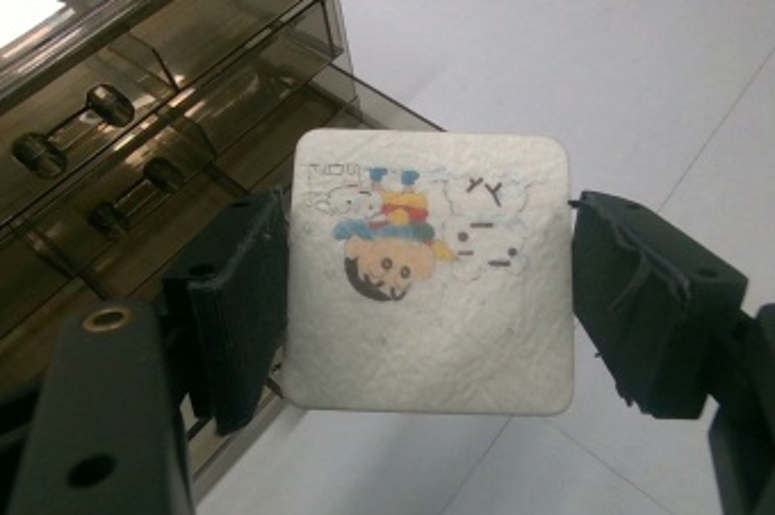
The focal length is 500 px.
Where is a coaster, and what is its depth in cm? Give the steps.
Pixel: (431, 324)
Endpoints: (427, 412), (436, 134)
Size in the image = sqrt((436 - 427)^2 + (412 - 134)^2) = 278 px
Physical size: about 6.2 cm
Distance = focal length * physical size / size in the image = 500 * 6.2 / 278 = 11.2 cm
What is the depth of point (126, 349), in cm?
6.7
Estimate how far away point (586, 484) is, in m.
0.17
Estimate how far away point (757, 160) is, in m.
0.23
